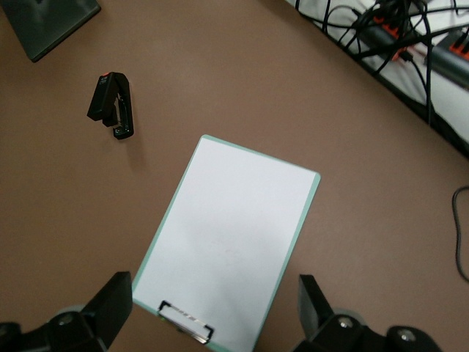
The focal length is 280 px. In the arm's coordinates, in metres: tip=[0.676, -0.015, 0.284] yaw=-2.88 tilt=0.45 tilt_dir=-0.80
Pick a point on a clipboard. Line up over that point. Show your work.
Clipboard: pixel (212, 269)
Spot straight below the gripper: (271, 265)
Error right in the picture ≈ -0.093 m
Error up in the picture ≈ -0.004 m
Picture right, in the arm's axes = (cos(yaw), sin(yaw)) = (cos(-2.88), sin(-2.88)) = (-0.966, -0.259)
Picture up, in the arm's axes = (-sin(yaw), cos(yaw)) = (0.259, -0.966)
Move = error right × picture right + error up × picture up = -0.093 × (-0.966, -0.259) + (-0.004) × (0.259, -0.966) = (0.089, 0.028) m
Goal = tip + move = (0.676, -0.015) + (0.089, 0.028) = (0.765, 0.013) m
Distance to move = √(0.089² + 0.028²) = 0.093 m
Lined up before moving (within 0.02 m)? 0.093 ≥ 0.02, so no
